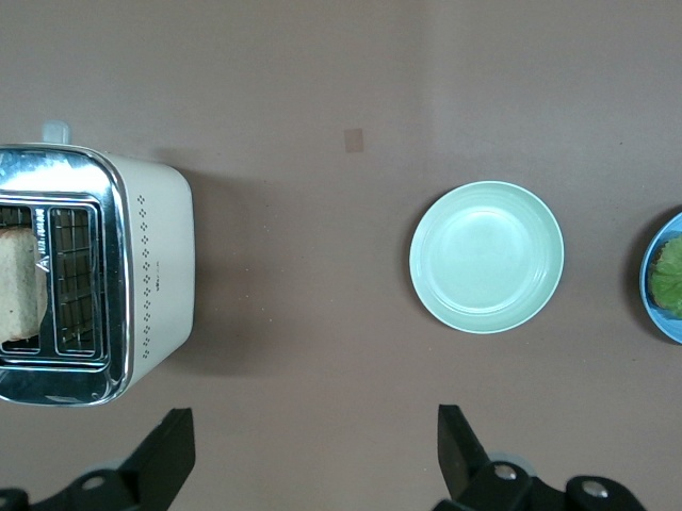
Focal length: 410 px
Find: distance between gripper tips and the toaster seen at [149, 266].
=> 31.8 centimetres
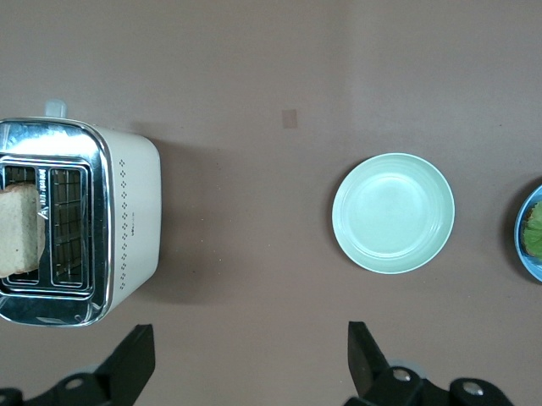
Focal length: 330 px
Find: distance between gripper tips and the toaster.
=> 30.9 centimetres
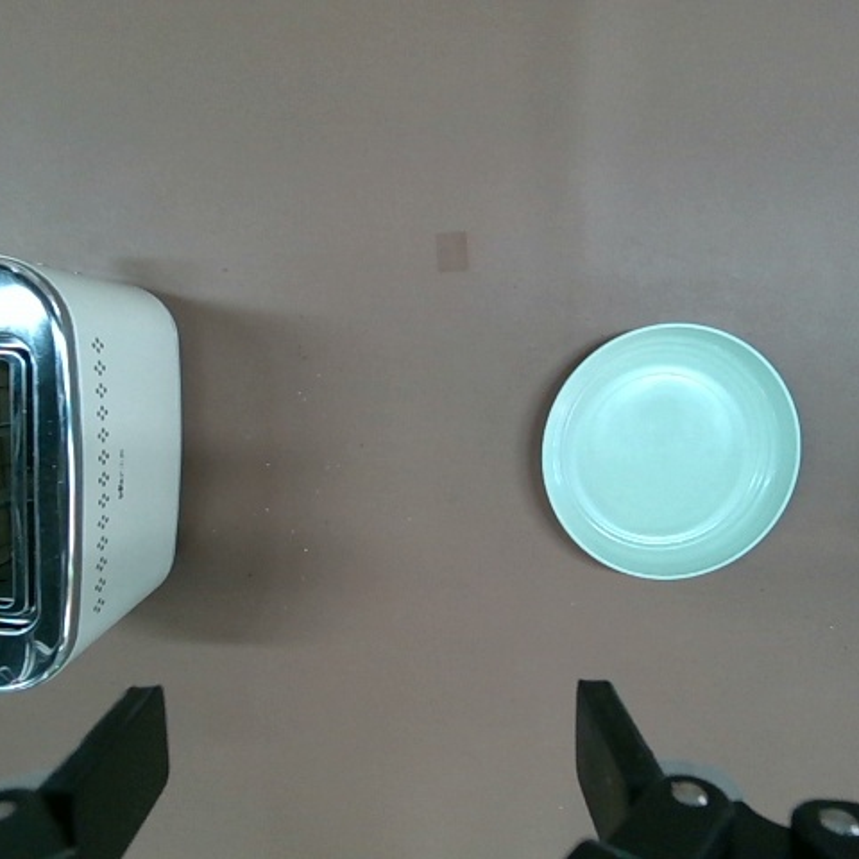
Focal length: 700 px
Find: distance between gripper tips and the toaster seen at [111, 485].
=> 31.2 centimetres
